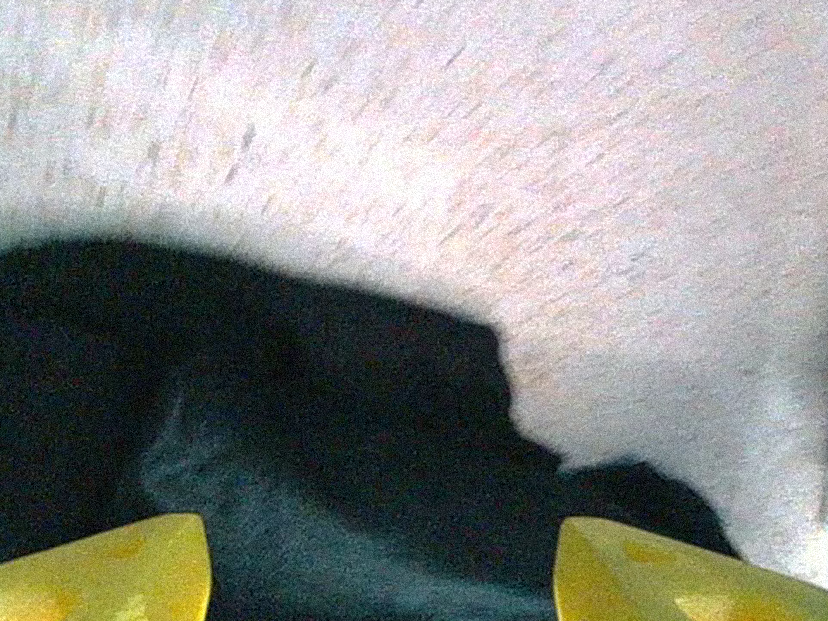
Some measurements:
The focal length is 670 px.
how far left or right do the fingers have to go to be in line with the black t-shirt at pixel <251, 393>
3.5 centimeters to the left
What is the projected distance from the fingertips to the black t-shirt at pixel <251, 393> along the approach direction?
8.2 centimeters
